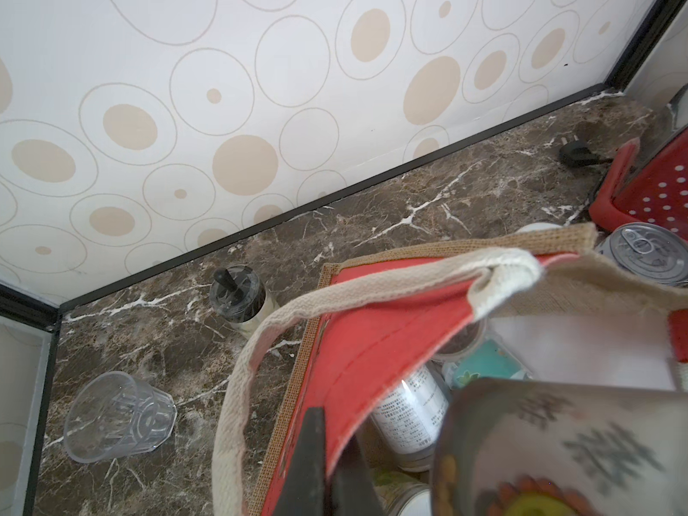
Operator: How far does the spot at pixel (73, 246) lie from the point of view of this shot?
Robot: Roughly 43.4 centimetres.
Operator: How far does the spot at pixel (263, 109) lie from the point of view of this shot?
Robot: Roughly 40.6 centimetres.
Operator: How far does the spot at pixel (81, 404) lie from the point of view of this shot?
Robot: Roughly 30.6 centimetres.
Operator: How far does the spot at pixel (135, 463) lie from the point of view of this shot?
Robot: Roughly 35.0 centimetres.
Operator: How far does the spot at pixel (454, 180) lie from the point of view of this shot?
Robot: Roughly 52.6 centimetres.
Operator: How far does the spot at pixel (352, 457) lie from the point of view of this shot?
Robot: Roughly 7.1 centimetres.
